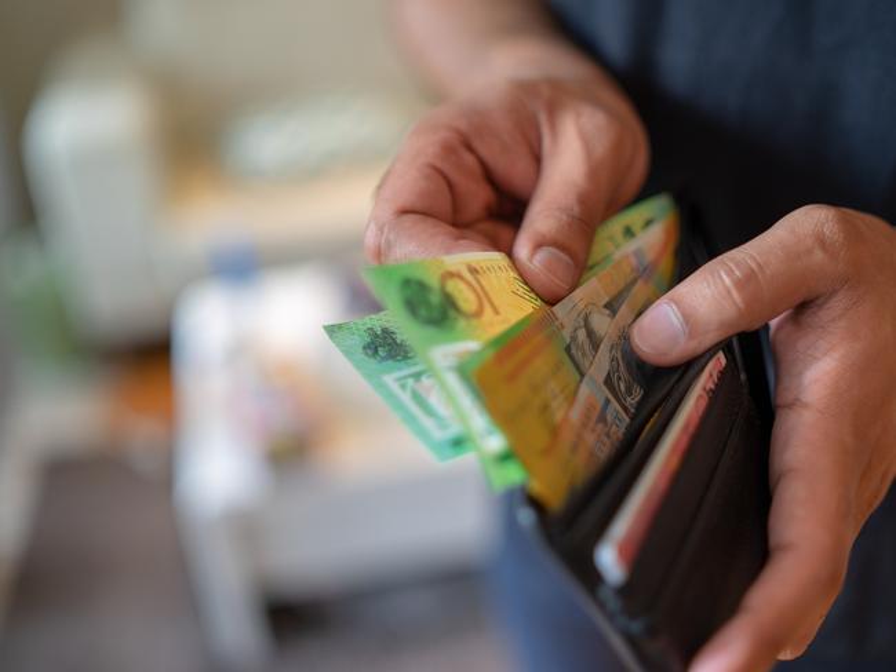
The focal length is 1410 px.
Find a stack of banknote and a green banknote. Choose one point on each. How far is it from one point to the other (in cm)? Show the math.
Stack of banknote: at (516, 354), depth ≈ 42.7 cm
Green banknote: at (456, 332), depth ≈ 43.2 cm
Gap across the image ≈ 1.9 cm
Depth gap = 43.2 − 42.7 = 0.5 cm
Total distance = √(gap across the image² + depth gap²) = √(1.9² + 0.5²) = 2.0 cm
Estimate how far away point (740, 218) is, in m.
0.62
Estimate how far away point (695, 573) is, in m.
0.42
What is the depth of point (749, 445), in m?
0.48
